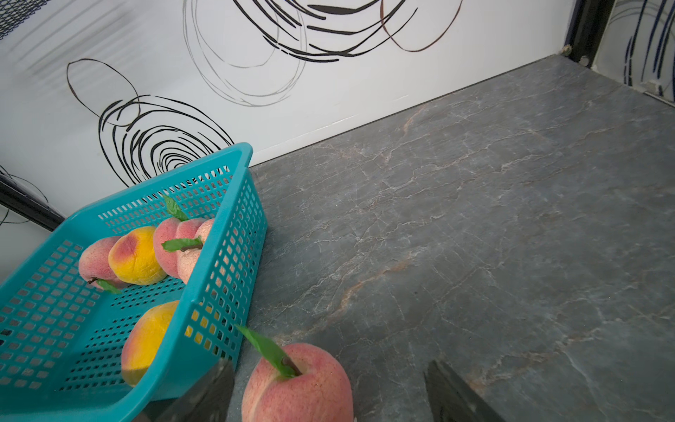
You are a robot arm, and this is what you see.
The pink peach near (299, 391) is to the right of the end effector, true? Nope
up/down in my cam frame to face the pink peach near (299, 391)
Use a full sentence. To point right at the pink peach near (299, 391), the image-frame shift for the gripper is down.
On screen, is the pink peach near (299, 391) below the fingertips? Yep.
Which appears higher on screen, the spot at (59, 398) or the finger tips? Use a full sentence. In the image, the finger tips appear higher than the spot at (59, 398).
